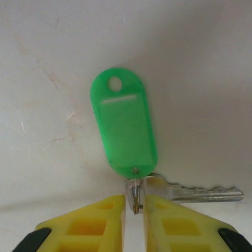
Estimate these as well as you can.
Looking at this photo, what's the depth of the desk at [242, 73]? Give it in mm.

75 mm.

Range to point [212, 131]? Give it in mm.

86 mm.

how far is the desk at [242, 73] from point [87, 173] in real life
Give it in mm.

79 mm.

Between point [87, 173] and point [178, 42], what's closest to the camera?

Point [178, 42].

Distance, point [212, 131] to point [178, 42]? Give it in mm.

37 mm.

Point [144, 173] is how far from point [211, 95]? Give it in mm.

43 mm.

Say the depth of point [211, 95]. Give it in mm.

80 mm.

How far is point [87, 153] from where the picture was taken? Give it in mm.

101 mm.

